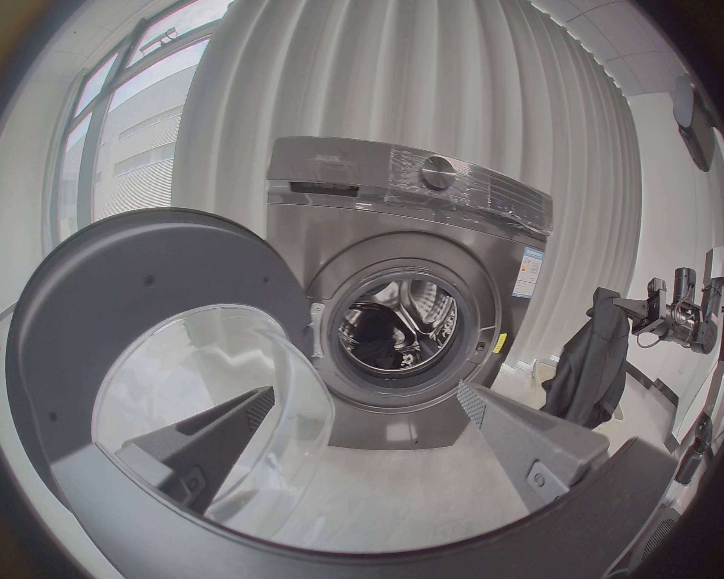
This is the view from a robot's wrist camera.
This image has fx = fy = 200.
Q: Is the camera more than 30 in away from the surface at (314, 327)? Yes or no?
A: no
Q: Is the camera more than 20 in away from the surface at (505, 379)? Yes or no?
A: yes
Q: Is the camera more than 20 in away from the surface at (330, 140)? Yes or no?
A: no
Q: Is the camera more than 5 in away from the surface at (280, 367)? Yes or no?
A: yes
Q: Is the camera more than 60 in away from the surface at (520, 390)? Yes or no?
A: no
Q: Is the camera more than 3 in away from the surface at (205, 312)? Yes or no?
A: yes
